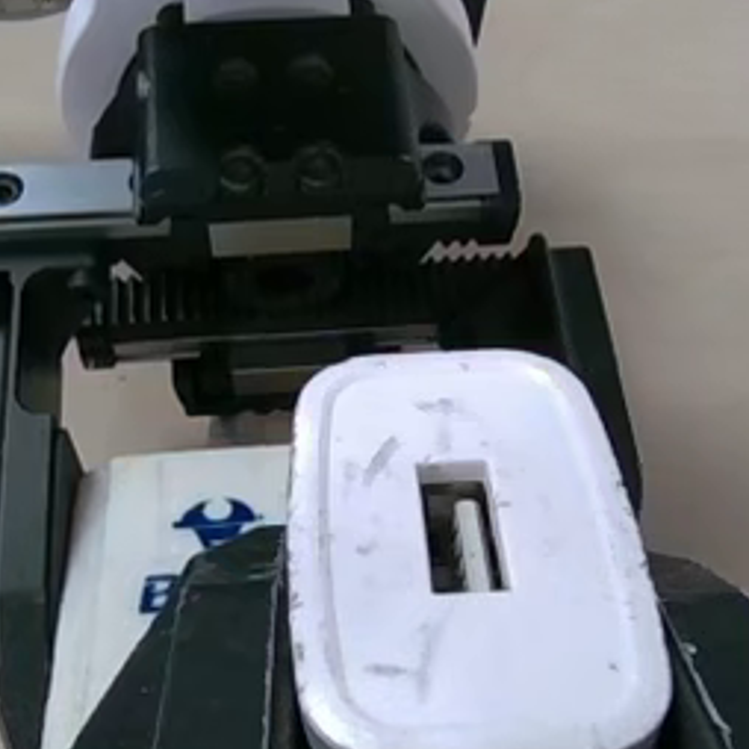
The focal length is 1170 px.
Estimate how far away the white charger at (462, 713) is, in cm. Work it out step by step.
Real size ≈ 2.1 cm
Endpoints: (306, 726), (668, 698)
Size in pixels = sqrt((668 - 306)^2 + (726 - 698)^2) = 363 px
Depth = focal length * real size / size in pixels = 1170 * 2.1 / 363 = 6.8 cm
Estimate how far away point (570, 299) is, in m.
0.157
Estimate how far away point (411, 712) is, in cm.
6.7
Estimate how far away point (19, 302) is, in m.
0.152
